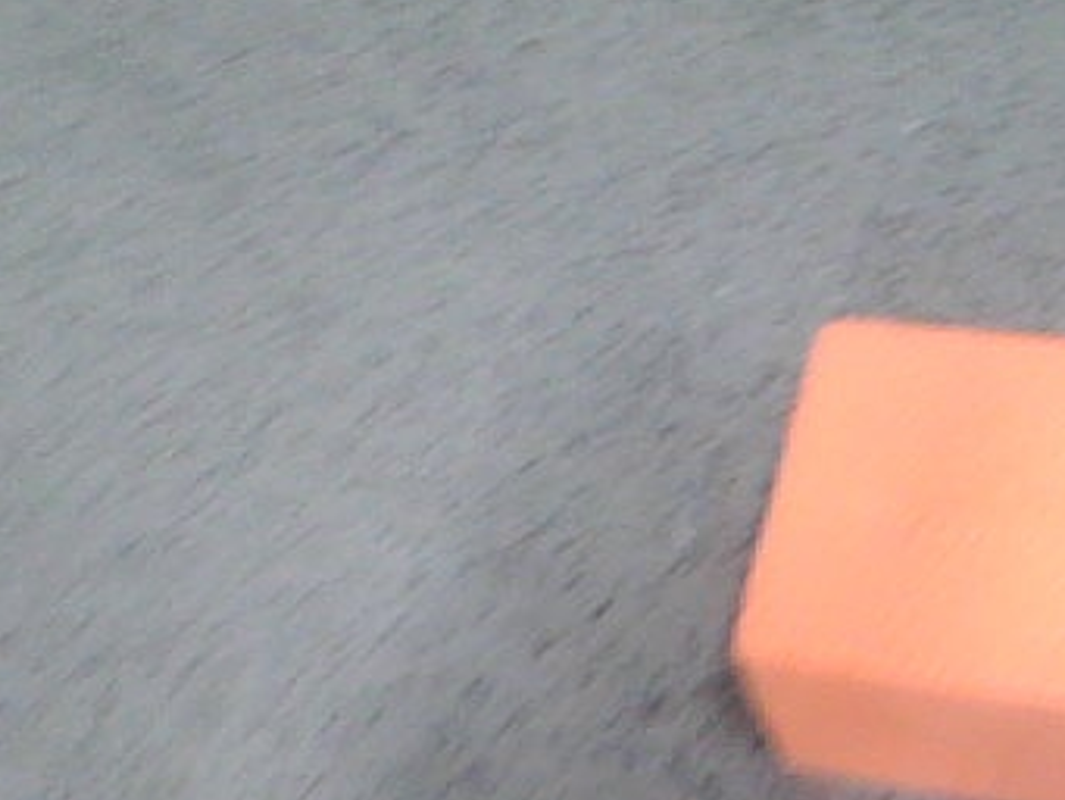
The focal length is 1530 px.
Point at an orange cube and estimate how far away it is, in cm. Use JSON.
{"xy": [941, 629], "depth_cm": 23.0}
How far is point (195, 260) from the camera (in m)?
0.377
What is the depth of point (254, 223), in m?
0.377
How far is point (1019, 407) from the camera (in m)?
0.241
